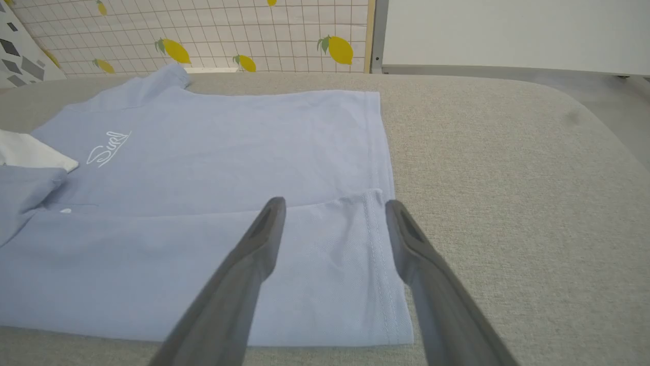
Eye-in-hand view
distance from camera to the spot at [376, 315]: 16 centimetres.
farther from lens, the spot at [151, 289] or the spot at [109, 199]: The spot at [109, 199].
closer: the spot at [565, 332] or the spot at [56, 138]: The spot at [565, 332].
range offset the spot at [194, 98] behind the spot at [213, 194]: 11 centimetres.
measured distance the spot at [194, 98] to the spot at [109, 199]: 17 centimetres.
